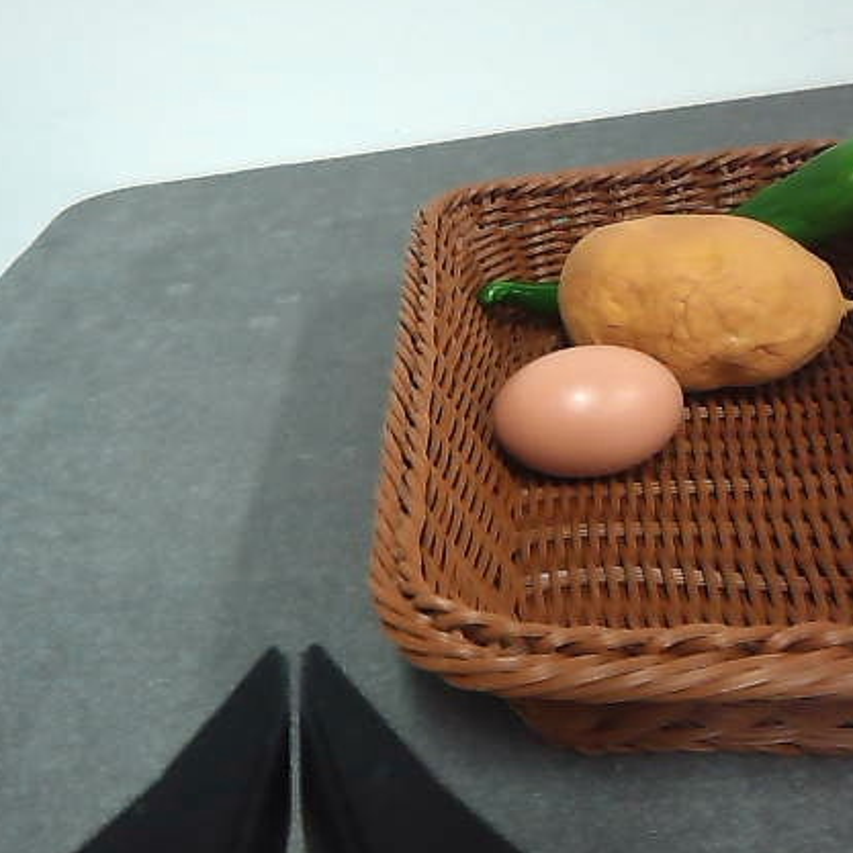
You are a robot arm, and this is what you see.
### How wide does the pale pinkish fruit @ (588, 410) measure in millimeters? Leave out the unit.
60

### the depth at the green pepper @ (837, 185) in millimeters? Leave out the unit.
343

### Tell me how far it is between the orange round fruit @ (704, 297) and the green pepper @ (837, 185). Measure in millimeters. Leave out the unit.
87

### What's the camera depth reading for the orange round fruit @ (704, 297) in millimeters? Leave out the unit.
307

### How much distance separates the camera from the pale pinkish fruit @ (588, 410) in millimeters? Leave out the unit.
292

